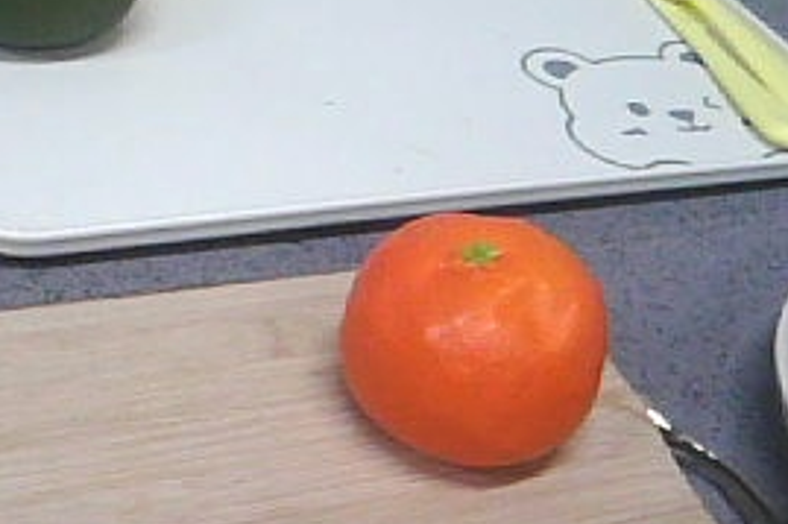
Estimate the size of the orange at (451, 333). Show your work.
Physical size ≈ 6.6 cm
Endpoints: (347, 310), (602, 367)
Size in the image = √((602 − 347)² + (367 − 310)²) = 261 px
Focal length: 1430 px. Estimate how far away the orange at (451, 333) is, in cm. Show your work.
Depth = focal length × physical size ÷ size in the image = 1430 × 6.6 ÷ 261 = 36.2 cm
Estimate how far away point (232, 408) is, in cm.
38.7
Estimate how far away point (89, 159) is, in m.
0.492
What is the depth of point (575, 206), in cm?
52.2
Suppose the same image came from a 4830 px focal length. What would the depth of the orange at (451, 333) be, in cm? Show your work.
Depth = focal length × physical size ÷ size in the image = 4830 × 6.6 ÷ 261 = 122.1 cm
